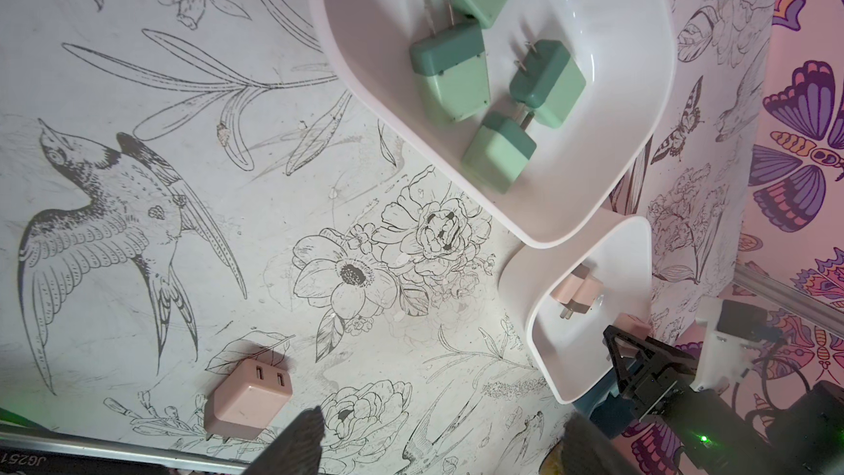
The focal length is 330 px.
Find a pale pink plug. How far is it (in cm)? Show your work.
Location: (245, 402)
Edges: (223, 382), (270, 421)
Span in pixels = sqrt((270 - 223)^2 + (421 - 382)^2) = 61 px
Physical span ≈ 4.4 cm
Distance from the camera = focal length * physical span / span in pixels = 330 * 4.4 / 61 = 23.8 cm
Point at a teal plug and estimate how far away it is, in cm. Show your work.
Location: (549, 84)
Edges: (519, 63), (577, 99)
Span in pixels = sqrt((577 - 519)^2 + (99 - 63)^2) = 68 px
Physical span ≈ 5.2 cm
Distance from the camera = focal length * physical span / span in pixels = 330 * 5.2 / 68 = 25.2 cm
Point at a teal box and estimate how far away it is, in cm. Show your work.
Location: (497, 156)
Edges: (474, 136), (523, 167)
Span in pixels = sqrt((523 - 474)^2 + (167 - 136)^2) = 58 px
Physical span ≈ 4.4 cm
Distance from the camera = focal length * physical span / span in pixels = 330 * 4.4 / 58 = 25.0 cm
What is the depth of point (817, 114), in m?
0.459
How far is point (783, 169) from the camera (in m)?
0.551
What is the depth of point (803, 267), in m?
0.684
